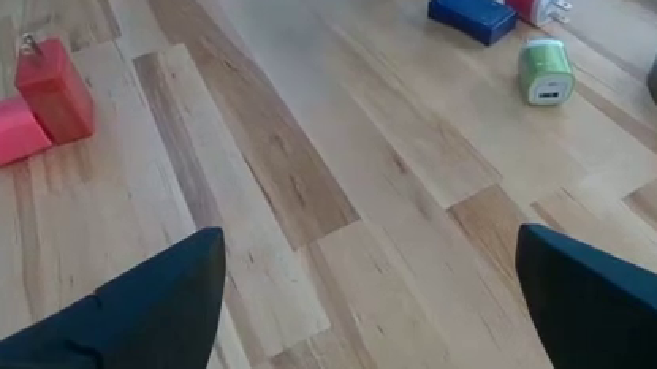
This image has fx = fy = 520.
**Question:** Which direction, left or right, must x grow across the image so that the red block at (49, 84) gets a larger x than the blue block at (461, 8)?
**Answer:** left

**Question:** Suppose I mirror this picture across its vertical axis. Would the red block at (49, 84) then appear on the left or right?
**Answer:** right

